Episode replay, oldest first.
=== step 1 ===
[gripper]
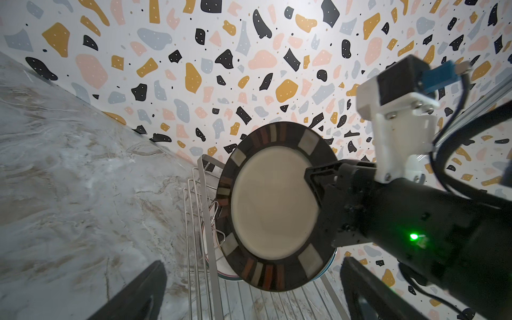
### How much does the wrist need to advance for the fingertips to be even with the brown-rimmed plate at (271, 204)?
6.5 inches

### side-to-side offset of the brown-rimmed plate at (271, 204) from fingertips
right: 1.3 inches

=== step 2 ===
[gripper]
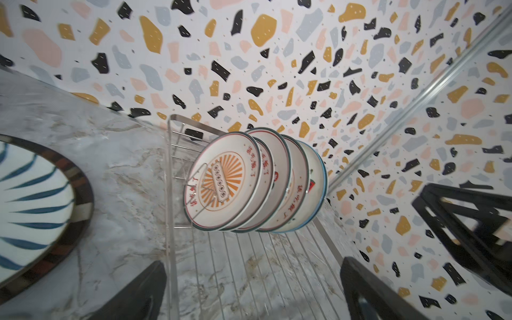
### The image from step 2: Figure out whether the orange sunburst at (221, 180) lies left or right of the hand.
left

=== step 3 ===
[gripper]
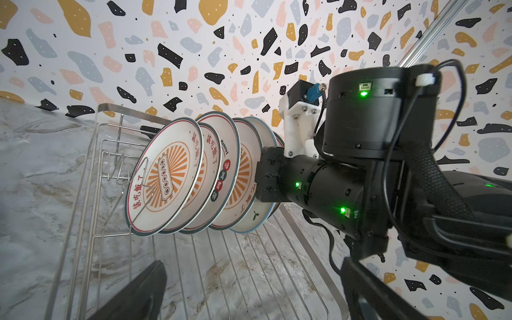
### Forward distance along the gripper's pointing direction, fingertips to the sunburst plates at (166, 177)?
7.5 inches

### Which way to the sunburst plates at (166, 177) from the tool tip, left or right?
left

